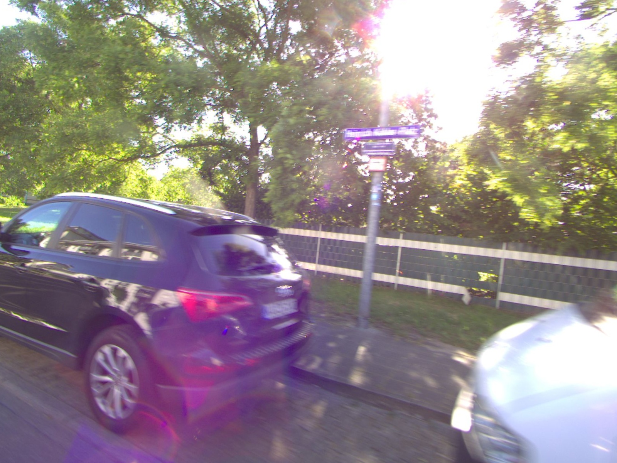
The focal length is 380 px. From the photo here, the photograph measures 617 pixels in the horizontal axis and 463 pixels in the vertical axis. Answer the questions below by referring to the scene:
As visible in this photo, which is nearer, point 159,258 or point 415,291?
point 159,258

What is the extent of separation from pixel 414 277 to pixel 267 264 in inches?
317

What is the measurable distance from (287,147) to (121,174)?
8734 mm

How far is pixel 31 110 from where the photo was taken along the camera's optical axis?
45.4 ft

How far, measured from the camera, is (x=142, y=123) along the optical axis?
6704mm

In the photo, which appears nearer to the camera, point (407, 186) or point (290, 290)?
point (290, 290)

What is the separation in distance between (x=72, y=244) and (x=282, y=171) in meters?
3.92

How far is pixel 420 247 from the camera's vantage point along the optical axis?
10.5m

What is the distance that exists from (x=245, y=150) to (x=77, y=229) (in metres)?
7.84

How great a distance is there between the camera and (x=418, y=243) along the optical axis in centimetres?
1055

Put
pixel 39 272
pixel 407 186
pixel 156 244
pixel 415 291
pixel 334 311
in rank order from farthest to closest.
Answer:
1. pixel 407 186
2. pixel 415 291
3. pixel 334 311
4. pixel 39 272
5. pixel 156 244

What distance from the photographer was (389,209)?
10.7 m

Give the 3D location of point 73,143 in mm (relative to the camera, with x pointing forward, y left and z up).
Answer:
(9879, 6260, 2260)

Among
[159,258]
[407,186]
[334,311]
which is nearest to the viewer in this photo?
[159,258]

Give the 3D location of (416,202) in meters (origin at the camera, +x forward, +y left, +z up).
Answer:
(11.66, -3.23, 0.83)

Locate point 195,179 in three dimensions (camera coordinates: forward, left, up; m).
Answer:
(13.15, 3.93, 1.73)

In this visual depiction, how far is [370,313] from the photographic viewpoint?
5802 millimetres

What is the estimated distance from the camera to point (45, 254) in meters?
3.18

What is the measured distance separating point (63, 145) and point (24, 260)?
25.6 ft

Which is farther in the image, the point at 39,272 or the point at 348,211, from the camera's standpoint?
the point at 348,211

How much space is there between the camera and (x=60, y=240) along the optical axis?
10.1ft

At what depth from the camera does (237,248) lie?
3.99m

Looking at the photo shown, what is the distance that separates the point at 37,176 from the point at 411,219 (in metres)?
12.1
